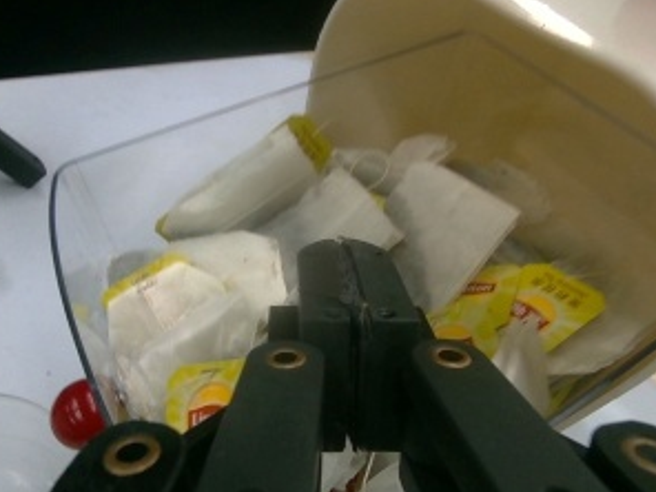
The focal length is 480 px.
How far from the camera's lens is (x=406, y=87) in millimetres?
187

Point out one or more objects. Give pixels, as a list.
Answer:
- red knob (74,413)

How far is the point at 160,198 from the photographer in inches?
6.19

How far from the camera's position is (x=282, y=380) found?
6.7cm

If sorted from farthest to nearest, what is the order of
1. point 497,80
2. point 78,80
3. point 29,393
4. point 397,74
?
1. point 78,80
2. point 29,393
3. point 497,80
4. point 397,74

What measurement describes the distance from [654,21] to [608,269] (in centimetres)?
7.5

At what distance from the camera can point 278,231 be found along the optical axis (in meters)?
0.17

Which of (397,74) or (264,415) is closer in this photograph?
(264,415)

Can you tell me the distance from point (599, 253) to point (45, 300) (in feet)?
0.88

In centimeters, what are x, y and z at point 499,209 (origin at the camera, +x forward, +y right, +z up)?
(15.4, 5.3, 1.1)

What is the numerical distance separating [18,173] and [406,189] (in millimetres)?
272

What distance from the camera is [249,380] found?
0.220ft

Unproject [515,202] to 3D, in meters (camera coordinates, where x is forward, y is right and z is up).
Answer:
(0.181, 0.068, 0.016)

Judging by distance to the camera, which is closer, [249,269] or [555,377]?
[555,377]

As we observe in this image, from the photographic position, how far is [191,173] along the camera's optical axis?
15.8 cm

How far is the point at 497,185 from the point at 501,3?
0.09 metres

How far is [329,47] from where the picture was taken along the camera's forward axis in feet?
0.51

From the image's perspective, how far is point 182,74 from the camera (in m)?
0.45
